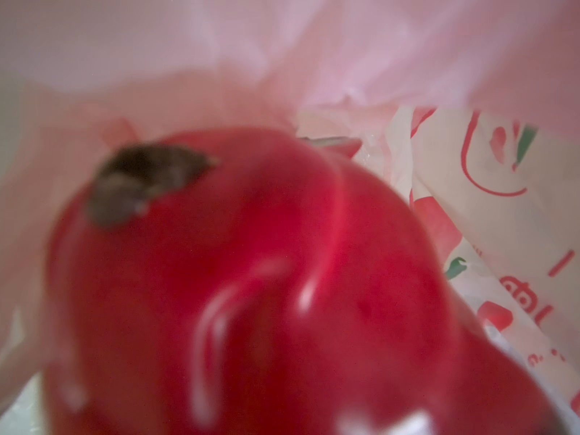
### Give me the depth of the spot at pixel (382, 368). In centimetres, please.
8.9 centimetres or so.

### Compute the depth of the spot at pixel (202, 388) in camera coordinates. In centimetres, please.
The camera is 8.7 centimetres from the spot at pixel (202, 388).

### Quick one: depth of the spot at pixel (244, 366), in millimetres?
It's 82 millimetres away.

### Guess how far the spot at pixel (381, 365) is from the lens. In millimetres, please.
Depth: 90 millimetres.

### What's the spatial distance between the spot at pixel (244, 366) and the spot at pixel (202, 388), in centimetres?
About 1.9 centimetres apart.

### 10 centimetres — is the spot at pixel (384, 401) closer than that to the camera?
yes

